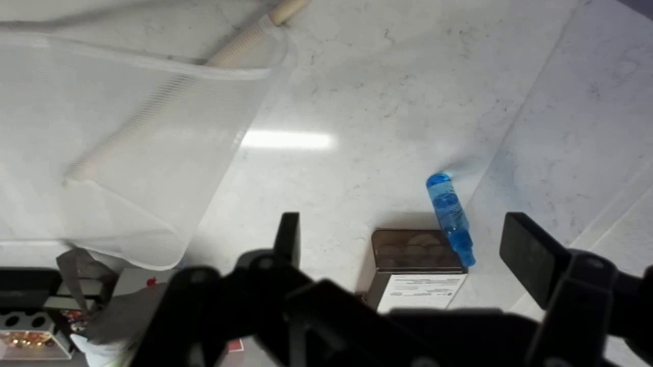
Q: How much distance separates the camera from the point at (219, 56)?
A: 32.7 centimeters
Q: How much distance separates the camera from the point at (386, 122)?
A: 41.0 centimeters
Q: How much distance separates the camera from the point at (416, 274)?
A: 50.1 centimeters
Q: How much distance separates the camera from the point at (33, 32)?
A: 31.8 centimeters
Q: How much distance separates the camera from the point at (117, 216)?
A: 48.3 centimeters
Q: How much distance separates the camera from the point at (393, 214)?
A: 52.3 centimeters
